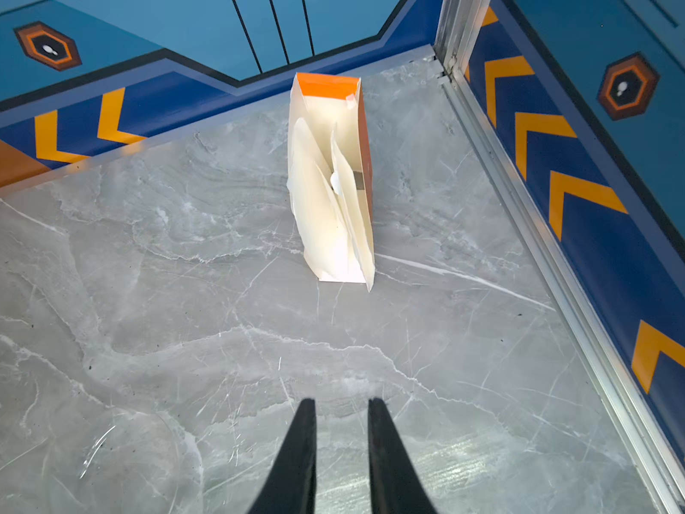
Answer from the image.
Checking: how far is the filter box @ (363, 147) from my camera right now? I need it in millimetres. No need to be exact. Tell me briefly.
Approximately 231 millimeters.
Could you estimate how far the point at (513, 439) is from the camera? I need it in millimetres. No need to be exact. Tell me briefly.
About 260 millimeters from the camera.
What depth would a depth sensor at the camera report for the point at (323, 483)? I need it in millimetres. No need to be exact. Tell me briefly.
I'd say 264 millimeters.
